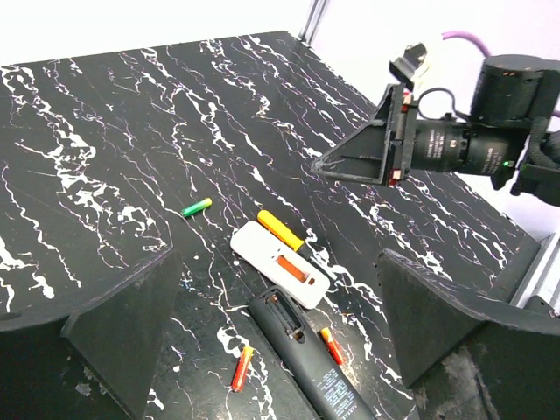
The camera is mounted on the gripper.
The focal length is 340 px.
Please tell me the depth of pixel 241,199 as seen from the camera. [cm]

48.4 cm

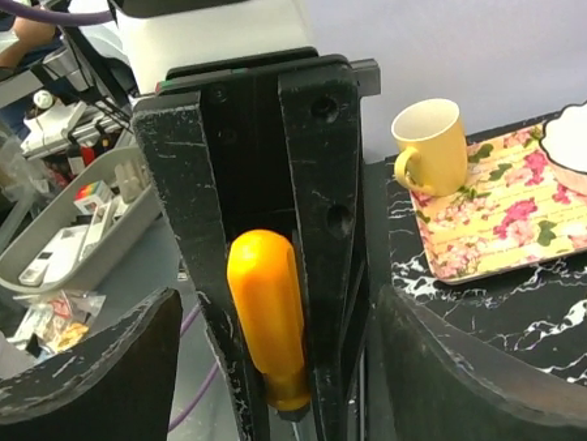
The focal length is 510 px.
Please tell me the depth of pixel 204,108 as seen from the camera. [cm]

15.4 cm

